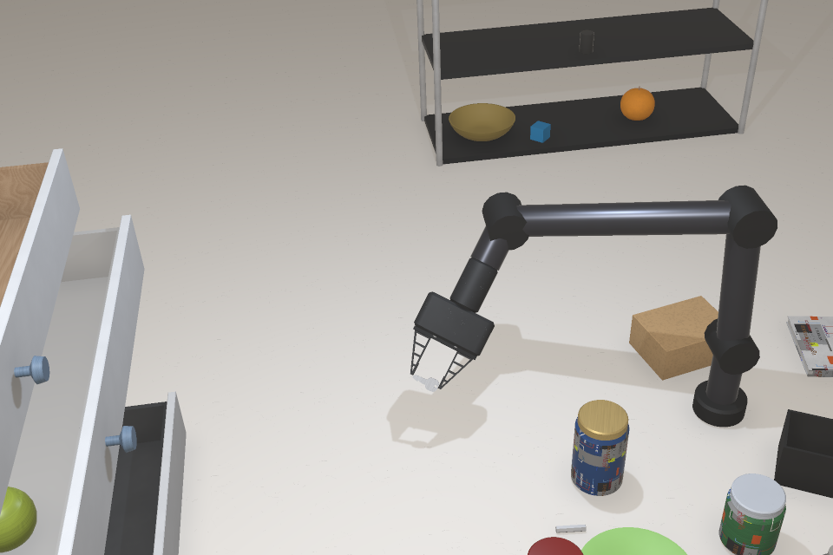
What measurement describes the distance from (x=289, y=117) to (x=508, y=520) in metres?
1.370

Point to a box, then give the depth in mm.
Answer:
(674, 336), 1561 mm

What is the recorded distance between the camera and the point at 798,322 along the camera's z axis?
1657mm

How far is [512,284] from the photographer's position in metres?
1.799

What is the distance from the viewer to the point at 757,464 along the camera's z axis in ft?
4.645

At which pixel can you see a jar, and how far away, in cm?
[752,515], 123.0 cm

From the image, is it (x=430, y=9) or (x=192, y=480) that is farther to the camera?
(x=430, y=9)

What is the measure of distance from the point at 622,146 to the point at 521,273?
22.14 inches

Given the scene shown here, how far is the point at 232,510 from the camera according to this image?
138.2cm

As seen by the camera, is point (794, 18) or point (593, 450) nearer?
point (593, 450)

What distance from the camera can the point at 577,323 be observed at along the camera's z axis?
5.570 feet

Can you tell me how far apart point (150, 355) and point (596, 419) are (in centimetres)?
79.7

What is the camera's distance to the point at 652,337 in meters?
1.565

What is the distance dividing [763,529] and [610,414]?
0.800 feet

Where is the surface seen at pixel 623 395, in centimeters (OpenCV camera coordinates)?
(33.5, 19.2, 154.5)

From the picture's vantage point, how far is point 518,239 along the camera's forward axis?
1.390 m

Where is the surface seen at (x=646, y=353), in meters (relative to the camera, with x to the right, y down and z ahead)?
(0.385, 0.127, 1.600)

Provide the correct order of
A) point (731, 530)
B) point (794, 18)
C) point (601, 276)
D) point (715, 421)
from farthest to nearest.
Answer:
point (794, 18)
point (601, 276)
point (715, 421)
point (731, 530)

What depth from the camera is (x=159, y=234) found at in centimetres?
198.6
